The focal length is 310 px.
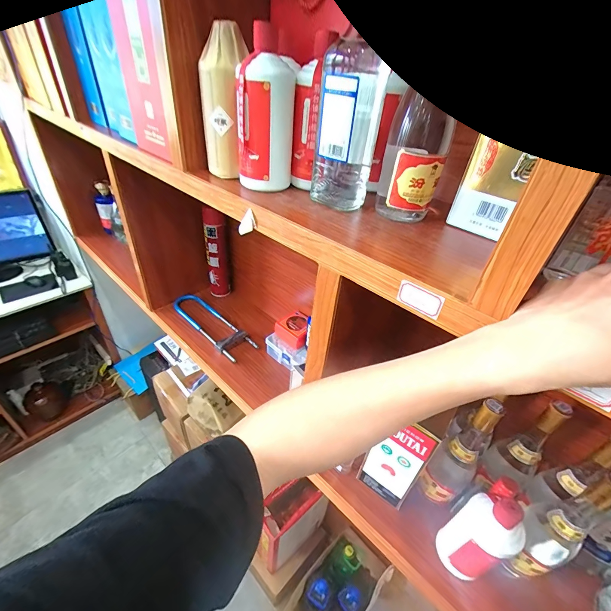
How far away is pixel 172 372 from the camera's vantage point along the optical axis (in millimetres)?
1189

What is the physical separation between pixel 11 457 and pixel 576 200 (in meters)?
2.27

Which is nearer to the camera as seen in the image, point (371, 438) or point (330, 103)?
point (371, 438)

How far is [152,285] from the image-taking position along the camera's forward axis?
0.94 metres

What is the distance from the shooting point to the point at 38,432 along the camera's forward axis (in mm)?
1635

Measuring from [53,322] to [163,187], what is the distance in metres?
1.12

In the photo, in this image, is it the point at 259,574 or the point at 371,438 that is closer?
the point at 371,438

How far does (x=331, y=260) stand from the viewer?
14.05 inches

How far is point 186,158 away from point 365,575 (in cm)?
137.7

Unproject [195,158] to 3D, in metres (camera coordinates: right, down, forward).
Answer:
(-0.177, -0.237, 0.507)

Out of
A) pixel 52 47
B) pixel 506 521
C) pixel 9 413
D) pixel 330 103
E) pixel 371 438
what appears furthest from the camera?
pixel 9 413

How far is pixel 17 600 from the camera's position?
158mm

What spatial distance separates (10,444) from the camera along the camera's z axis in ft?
5.09

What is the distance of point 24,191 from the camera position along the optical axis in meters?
1.37

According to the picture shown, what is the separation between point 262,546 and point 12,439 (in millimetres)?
1428

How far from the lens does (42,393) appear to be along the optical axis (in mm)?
1638

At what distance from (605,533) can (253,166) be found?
29.71 inches

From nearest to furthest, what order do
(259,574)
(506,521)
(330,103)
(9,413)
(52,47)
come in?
(330,103)
(506,521)
(52,47)
(259,574)
(9,413)

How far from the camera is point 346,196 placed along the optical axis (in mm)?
418

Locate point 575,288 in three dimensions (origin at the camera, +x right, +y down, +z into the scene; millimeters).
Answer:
(198, -12, 230)

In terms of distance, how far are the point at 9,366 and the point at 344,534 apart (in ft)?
6.40

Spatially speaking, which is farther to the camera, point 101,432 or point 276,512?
point 101,432

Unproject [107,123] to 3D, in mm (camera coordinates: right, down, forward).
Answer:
(-465, -427, 737)
